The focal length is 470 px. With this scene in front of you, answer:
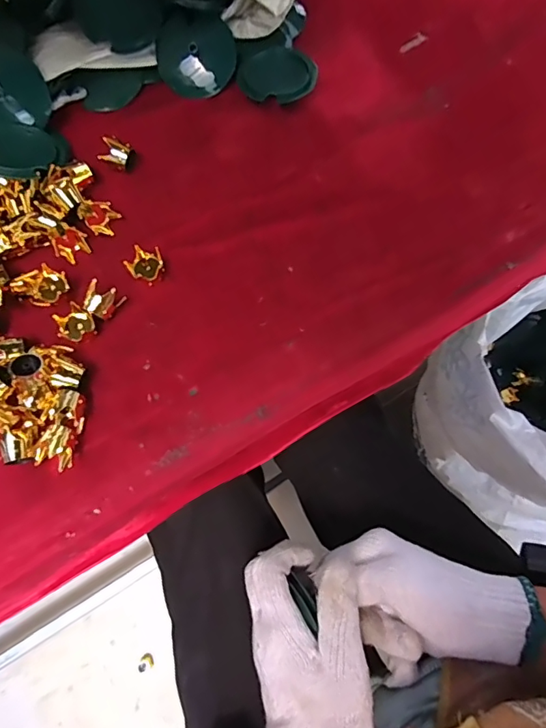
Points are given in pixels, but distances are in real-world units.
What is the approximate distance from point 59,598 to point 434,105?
1135 millimetres

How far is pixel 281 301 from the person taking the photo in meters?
0.381

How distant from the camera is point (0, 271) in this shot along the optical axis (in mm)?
369

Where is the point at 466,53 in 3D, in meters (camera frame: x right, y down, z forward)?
(0.195, -0.314, 0.475)

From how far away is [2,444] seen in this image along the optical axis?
0.325 meters

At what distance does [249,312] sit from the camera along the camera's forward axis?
0.378 metres

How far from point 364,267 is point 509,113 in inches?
8.78

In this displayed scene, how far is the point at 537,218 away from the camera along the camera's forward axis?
0.400 metres

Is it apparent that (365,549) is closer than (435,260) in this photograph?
Yes

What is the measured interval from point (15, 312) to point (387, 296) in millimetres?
295

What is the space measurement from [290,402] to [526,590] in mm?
204

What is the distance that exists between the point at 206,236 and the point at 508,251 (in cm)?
25.7

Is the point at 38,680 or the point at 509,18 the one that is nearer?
the point at 509,18

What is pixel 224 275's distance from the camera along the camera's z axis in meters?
0.390

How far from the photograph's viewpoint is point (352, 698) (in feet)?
0.943

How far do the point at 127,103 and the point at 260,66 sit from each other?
136 mm

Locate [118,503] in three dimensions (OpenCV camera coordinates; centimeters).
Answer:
(-10.8, 9.8, 32.9)

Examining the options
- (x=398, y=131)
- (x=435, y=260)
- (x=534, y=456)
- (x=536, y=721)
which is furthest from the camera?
(x=534, y=456)

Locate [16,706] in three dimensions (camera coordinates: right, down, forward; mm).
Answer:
(-495, 663, 908)

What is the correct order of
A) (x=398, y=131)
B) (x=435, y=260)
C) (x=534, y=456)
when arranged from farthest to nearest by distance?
1. (x=534, y=456)
2. (x=398, y=131)
3. (x=435, y=260)

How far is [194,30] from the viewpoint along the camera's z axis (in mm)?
445

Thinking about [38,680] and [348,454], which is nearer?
[348,454]

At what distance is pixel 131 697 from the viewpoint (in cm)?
92.0
